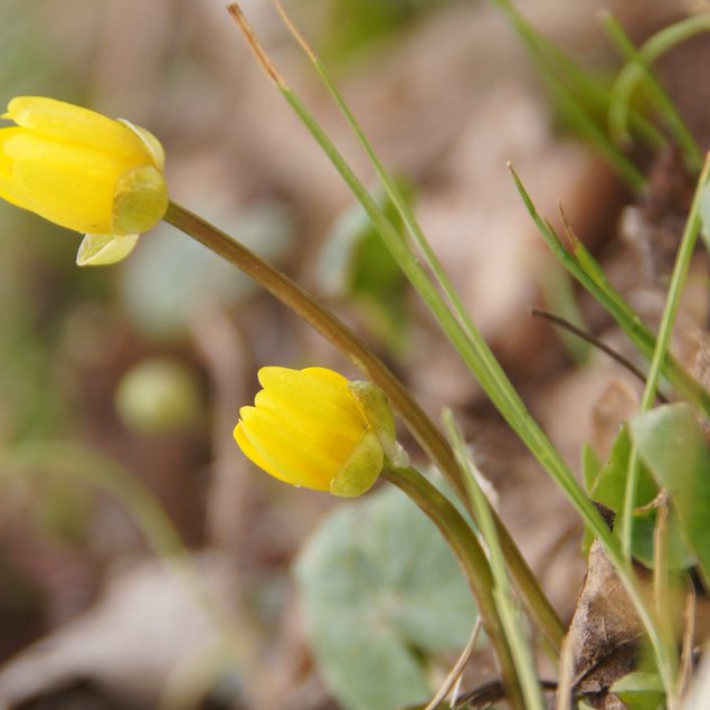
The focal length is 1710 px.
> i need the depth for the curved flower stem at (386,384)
14.6 centimeters
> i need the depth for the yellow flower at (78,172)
14.1 centimeters
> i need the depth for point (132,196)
14.2 centimeters
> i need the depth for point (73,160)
14.0 centimeters
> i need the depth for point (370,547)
18.3 centimeters
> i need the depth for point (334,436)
14.0 centimeters
